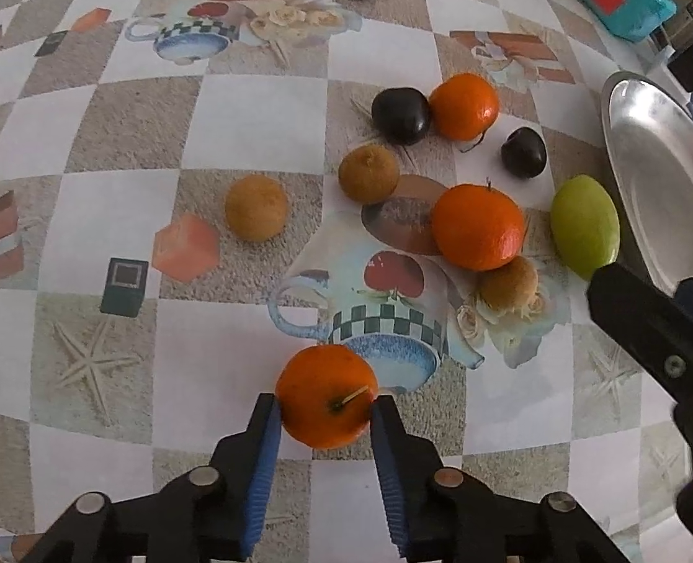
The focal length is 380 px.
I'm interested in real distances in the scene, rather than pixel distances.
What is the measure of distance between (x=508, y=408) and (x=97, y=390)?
0.182m

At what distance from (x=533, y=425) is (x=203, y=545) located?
15.6 centimetres

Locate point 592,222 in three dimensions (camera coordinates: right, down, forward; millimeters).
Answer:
(118, -29, 153)

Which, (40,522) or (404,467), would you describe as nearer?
(404,467)

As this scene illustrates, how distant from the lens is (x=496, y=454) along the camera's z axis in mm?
152

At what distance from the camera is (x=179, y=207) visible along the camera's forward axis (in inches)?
6.07

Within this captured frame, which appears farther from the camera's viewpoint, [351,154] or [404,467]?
[351,154]

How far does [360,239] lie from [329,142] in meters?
0.051

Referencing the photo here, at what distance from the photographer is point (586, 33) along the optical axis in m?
0.251

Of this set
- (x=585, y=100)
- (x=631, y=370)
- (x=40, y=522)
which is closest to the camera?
(x=40, y=522)

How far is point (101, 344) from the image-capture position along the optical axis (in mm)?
135

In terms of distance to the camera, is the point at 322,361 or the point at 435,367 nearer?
the point at 322,361

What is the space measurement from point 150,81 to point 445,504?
0.224m

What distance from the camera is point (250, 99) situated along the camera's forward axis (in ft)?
0.566

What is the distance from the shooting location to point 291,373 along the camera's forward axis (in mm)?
124

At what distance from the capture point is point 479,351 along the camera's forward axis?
0.162m

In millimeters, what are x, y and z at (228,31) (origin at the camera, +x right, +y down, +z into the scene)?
(-66, -149, 182)

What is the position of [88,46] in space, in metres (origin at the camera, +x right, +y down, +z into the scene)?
(-0.160, -0.155, 0.167)

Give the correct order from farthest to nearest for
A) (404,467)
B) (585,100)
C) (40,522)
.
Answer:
(585,100)
(40,522)
(404,467)

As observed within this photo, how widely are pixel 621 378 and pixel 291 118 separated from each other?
0.228m

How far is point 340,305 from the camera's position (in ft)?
0.510

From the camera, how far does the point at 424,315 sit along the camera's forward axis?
0.161 m

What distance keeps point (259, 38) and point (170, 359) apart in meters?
0.179
